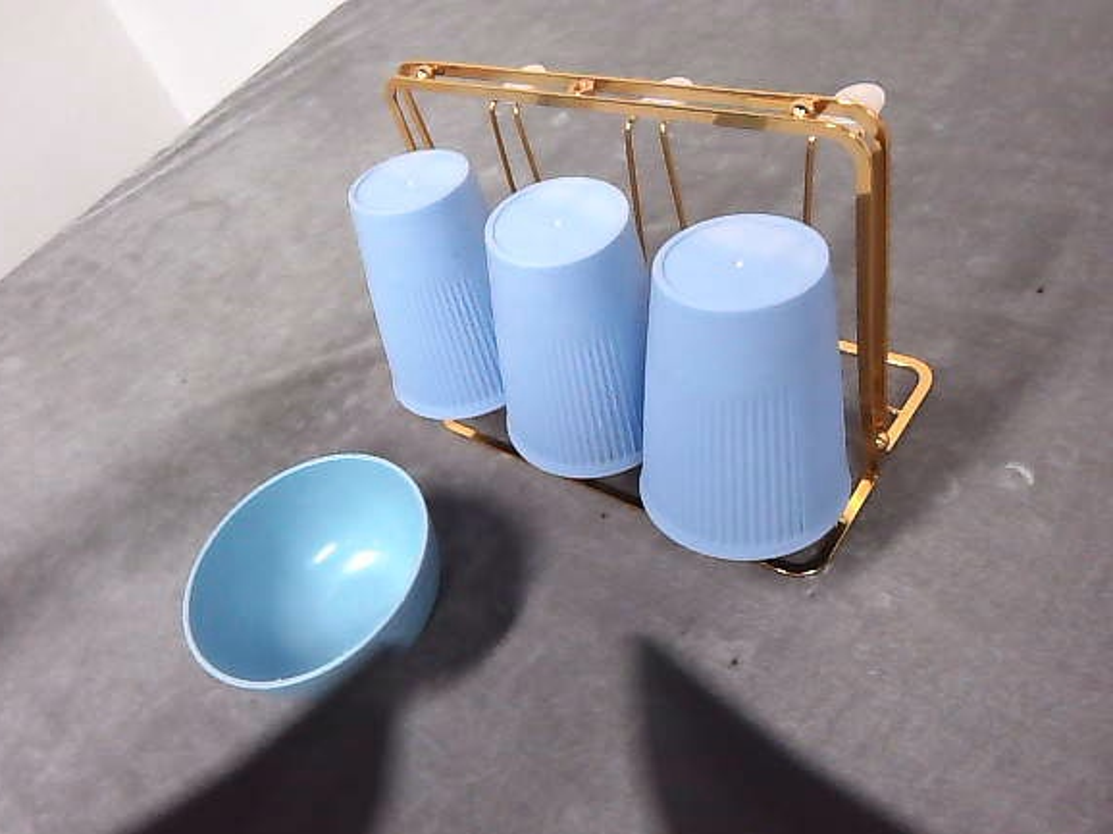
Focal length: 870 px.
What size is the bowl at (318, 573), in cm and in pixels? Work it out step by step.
Real size ≈ 11.6 cm
Edge pixels: (188, 637), (427, 517)
Apparent size = √((427 - 188)² + (637 - 517)²) = 267 px
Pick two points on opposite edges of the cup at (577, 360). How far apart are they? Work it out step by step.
Real size ≈ 12.4 cm
Edge pixels: (557, 180), (590, 477)
Apparent size = √((590 - 557)² + (477 - 180)²) = 299 px
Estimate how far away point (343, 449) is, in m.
0.511
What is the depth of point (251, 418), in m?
0.559
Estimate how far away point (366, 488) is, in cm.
42.1
